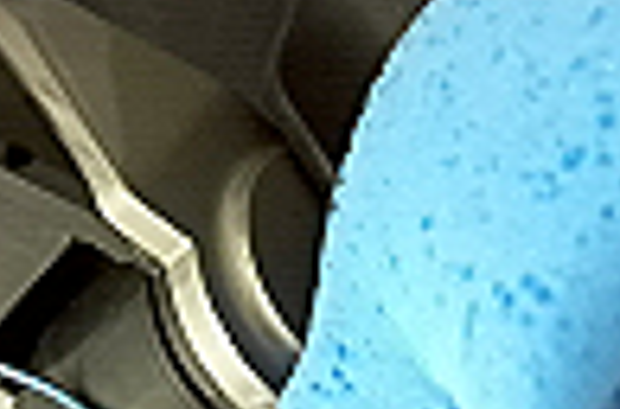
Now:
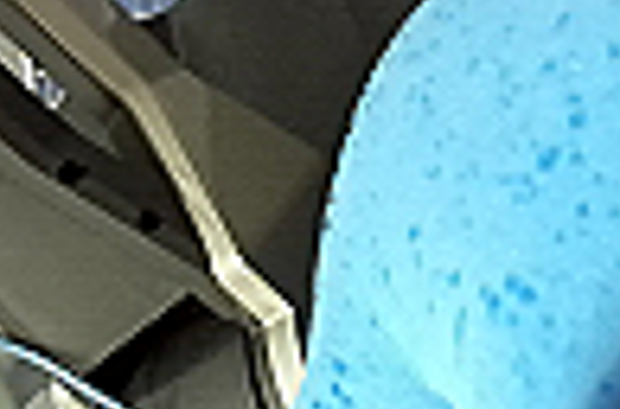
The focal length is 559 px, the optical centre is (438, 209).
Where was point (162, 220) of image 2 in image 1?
[35, 155]
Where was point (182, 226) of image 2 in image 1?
[60, 162]
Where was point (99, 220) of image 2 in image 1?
out of view
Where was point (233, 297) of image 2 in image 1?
[127, 235]
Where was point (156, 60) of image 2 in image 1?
out of view
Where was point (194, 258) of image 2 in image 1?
[77, 195]
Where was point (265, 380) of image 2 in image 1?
[172, 323]
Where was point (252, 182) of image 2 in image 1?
[141, 108]
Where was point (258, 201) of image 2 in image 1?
[150, 129]
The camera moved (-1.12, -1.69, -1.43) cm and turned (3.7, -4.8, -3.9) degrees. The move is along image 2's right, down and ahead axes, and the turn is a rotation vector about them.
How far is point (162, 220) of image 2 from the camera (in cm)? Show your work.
Same point in image 1: (35, 155)
Lens distortion: small
Without the rotation = (35, 155) rotated by (-3.7, 4.8, 3.9) degrees = (107, 169)
Shift in x = 107 − 162 = -55 px
Pixels from centre = 107 − 438 = -331 px
Depth = (focal length × move right − pixels from centre × move ahead) ÷ shift = (559 × (-1.12) − (-331) × (-1.43)) ÷ (-55) = (-626.08 − 473.33) ÷ (-55) = -1099.41 ÷ (-55) = 20.0 cm
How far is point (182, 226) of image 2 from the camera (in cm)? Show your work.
Same point in image 1: (60, 162)
Lens distortion: small
Without the rotation = (60, 162) rotated by (-3.7, 4.8, 3.9) degrees = (129, 177)
Shift in x = 129 − 182 = -53 px
Pixels from centre = 129 − 438 = -309 px
Depth = (focal length × move right − pixels from centre × move ahead) ÷ shift = (559 × (-1.12) − (-309) × (-1.43)) ÷ (-53) = (-626.08 − 441.87) ÷ (-53) = -1067.95 ÷ (-53) = 20.2 cm
